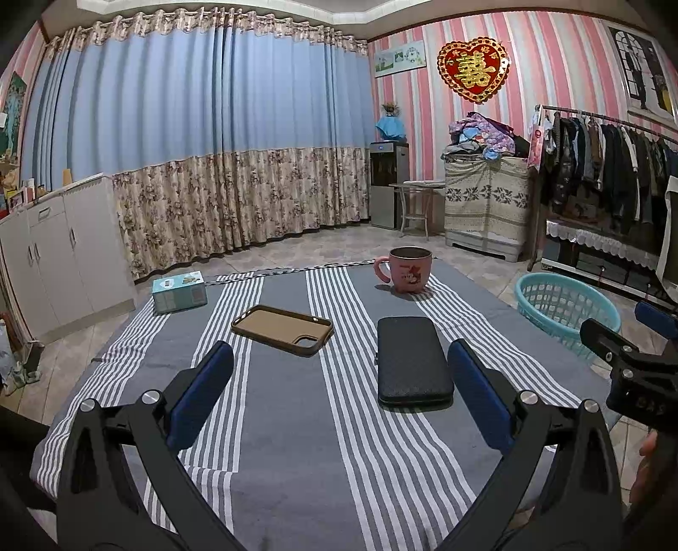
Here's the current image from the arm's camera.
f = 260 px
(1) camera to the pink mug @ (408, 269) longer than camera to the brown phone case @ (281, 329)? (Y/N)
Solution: Y
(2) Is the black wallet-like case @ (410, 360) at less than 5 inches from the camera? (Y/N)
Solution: N
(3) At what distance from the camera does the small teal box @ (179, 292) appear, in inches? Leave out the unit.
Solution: 16.3
